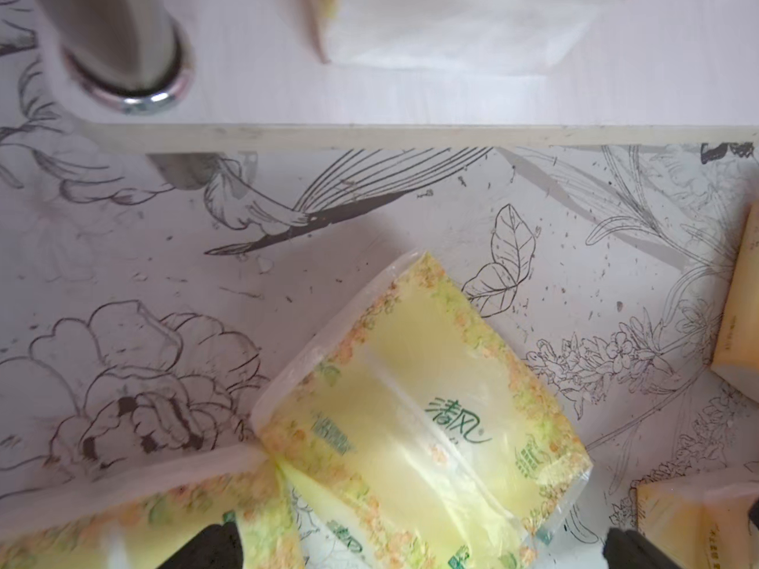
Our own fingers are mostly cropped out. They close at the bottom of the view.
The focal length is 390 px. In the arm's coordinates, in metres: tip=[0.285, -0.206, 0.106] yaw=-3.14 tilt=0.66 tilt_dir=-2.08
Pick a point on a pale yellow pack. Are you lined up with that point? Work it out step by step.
Pale yellow pack: at (415, 434)
Spot straight below the gripper: (370, 483)
Gap right in the picture: about 0.018 m
Gap up in the picture: about 0.016 m
Picture right, in the arm's axes = (cos(yaw), sin(yaw)) = (cos(-3.14), sin(-3.14)) = (-1.000, -0.002)
Picture up, in the arm's axes = (-sin(yaw), cos(yaw)) = (0.002, -1.000)
Move = gap right * picture right + gap up * picture up = 0.018 * (-1.000, -0.002) + 0.016 * (0.002, -1.000) = (-0.018, -0.016) m
Goal = tip + move = (0.285, -0.206) + (-0.018, -0.016) = (0.267, -0.222) m
Length of the move = sqrt((-0.018)^2 + (-0.016)^2) = 0.024 m
Lined up (within 0.02 m)? 0.024 >= 0.02, so no
